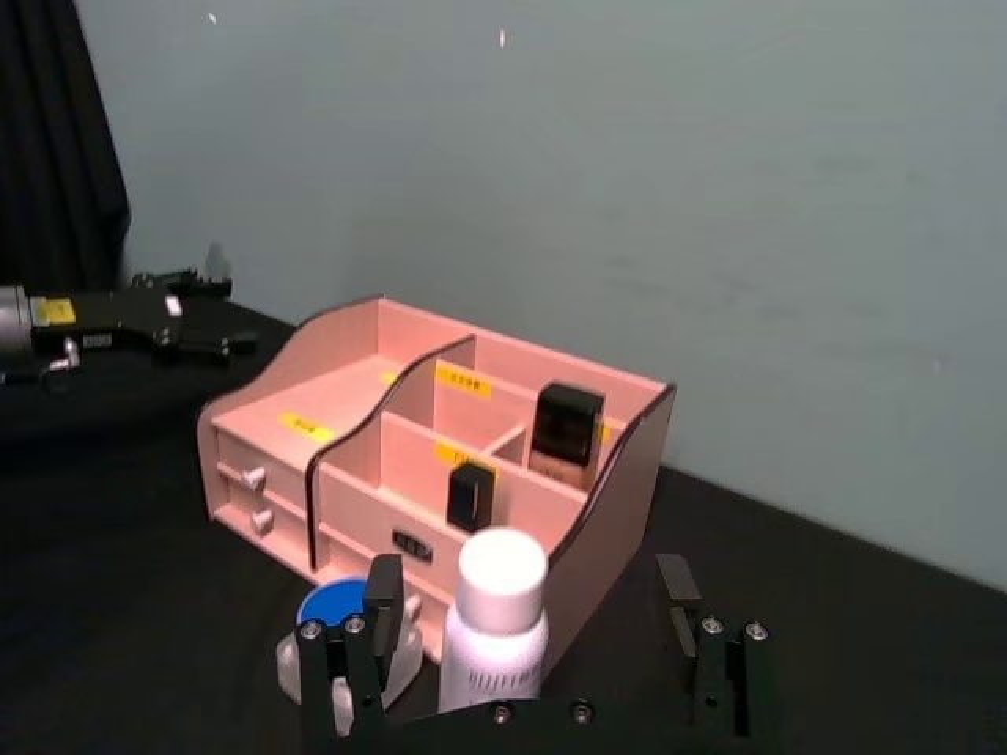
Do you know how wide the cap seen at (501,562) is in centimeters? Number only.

3.2

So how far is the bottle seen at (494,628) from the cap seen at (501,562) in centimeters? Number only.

2.5

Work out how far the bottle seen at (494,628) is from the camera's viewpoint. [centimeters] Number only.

23.6

